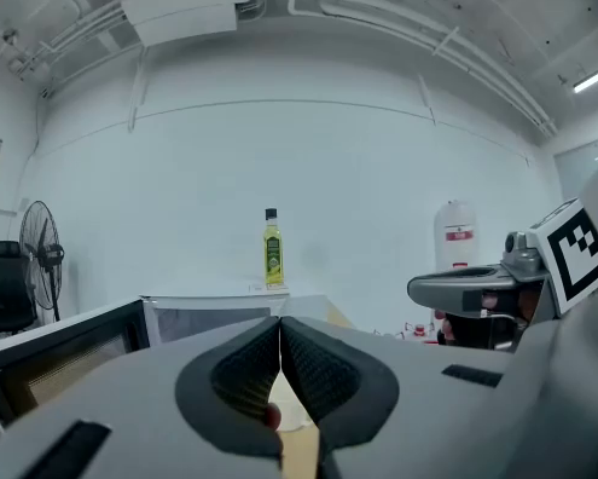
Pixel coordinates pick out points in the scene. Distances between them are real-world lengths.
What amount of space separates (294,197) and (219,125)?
73.8 centimetres

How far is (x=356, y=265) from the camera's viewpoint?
3.794ft

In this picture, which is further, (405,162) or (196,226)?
(405,162)

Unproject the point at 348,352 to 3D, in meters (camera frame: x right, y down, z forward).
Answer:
(0.022, 0.048, 0.071)

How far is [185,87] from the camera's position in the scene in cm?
100.3

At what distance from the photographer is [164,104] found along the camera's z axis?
0.973 m

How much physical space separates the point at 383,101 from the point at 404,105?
219mm

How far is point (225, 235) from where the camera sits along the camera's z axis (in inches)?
40.82

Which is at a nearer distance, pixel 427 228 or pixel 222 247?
pixel 222 247

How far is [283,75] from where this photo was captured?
1.134 m

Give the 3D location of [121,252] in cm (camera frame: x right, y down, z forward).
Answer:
(-121.4, 10.8, 91.9)

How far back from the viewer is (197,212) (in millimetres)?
1011

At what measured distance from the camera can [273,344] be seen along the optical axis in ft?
0.328

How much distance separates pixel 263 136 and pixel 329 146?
1.468 ft

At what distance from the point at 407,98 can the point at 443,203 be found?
1006 mm

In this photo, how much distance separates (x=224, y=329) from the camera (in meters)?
0.089

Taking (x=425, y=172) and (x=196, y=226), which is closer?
(x=196, y=226)
